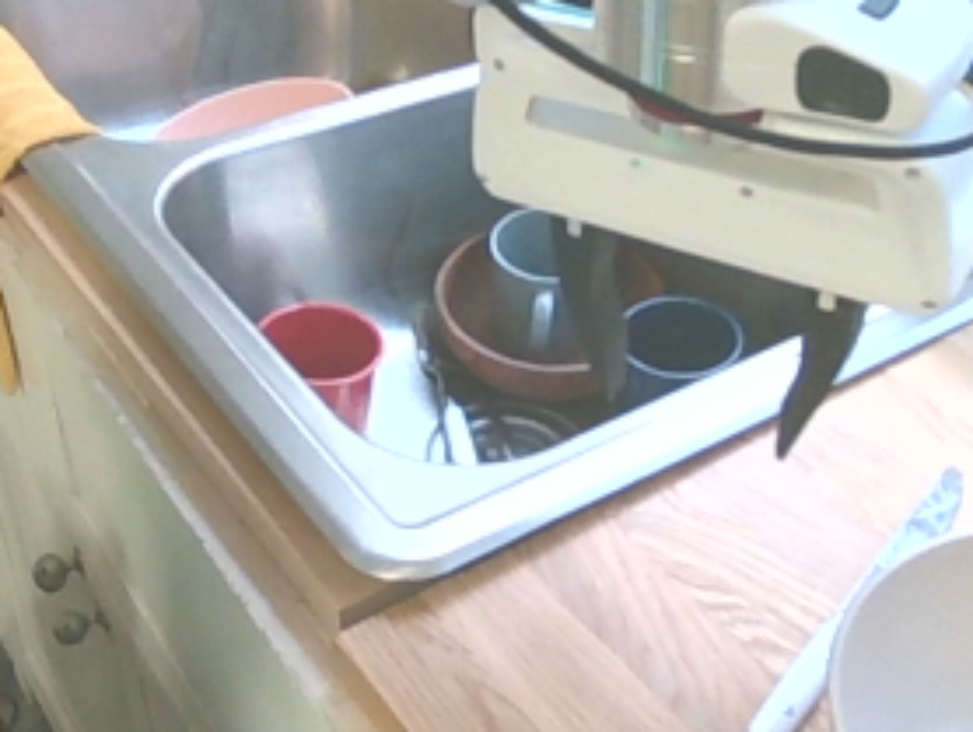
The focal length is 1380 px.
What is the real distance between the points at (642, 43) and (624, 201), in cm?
8.7
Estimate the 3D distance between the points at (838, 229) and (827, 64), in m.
0.072
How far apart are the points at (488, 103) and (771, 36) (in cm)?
13.9
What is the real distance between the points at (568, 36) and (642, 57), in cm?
6.5
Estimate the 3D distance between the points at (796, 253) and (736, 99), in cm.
7.4
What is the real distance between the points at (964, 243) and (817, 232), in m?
0.052
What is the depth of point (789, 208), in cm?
49.3
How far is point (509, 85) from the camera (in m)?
0.536
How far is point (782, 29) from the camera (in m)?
0.437
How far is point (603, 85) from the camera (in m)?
0.510
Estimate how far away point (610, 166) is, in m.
0.529
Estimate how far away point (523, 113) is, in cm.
54.0
